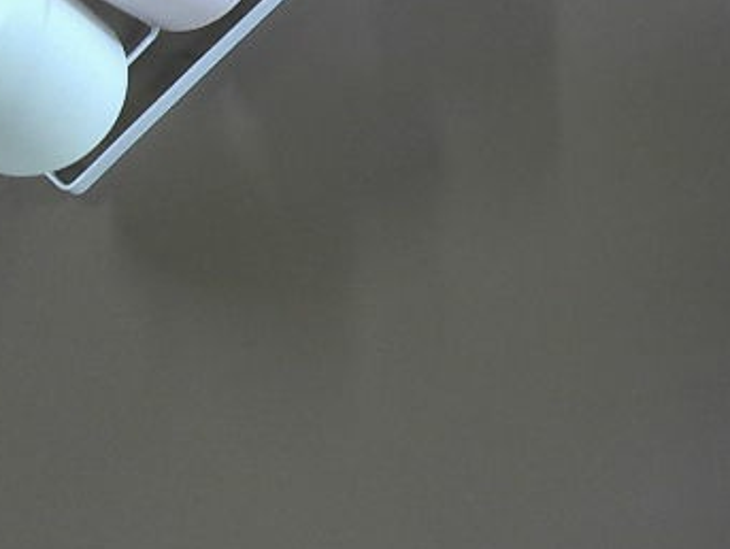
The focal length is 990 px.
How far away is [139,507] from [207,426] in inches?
1.83

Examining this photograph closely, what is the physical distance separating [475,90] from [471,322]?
0.368 ft

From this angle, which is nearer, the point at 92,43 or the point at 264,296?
the point at 92,43

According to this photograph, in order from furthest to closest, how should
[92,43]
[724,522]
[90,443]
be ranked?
[90,443] > [724,522] > [92,43]

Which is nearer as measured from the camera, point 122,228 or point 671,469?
point 671,469

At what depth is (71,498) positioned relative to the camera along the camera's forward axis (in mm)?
464

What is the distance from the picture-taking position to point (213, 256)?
1.551 ft

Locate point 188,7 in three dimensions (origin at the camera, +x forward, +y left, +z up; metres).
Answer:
(0.372, 0.067, 0.101)

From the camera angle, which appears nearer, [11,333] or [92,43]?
[92,43]

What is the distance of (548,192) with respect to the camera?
18.24 inches

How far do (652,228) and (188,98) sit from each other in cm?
23.1

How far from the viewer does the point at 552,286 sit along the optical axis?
45.7 cm

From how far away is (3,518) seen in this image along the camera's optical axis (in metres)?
0.465

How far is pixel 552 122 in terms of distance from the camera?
467 mm

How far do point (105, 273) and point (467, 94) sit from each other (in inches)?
7.57

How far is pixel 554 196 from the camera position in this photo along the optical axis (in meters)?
0.463

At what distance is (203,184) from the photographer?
478 millimetres

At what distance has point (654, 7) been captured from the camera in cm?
47.0

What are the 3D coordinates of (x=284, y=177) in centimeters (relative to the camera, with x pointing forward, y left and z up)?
(47.5, 3.9, 4.7)

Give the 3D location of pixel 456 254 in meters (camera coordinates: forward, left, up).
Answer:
(0.463, -0.043, 0.010)

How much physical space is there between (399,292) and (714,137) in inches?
6.56

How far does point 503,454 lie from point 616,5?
0.728 ft

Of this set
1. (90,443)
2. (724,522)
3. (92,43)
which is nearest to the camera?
(92,43)
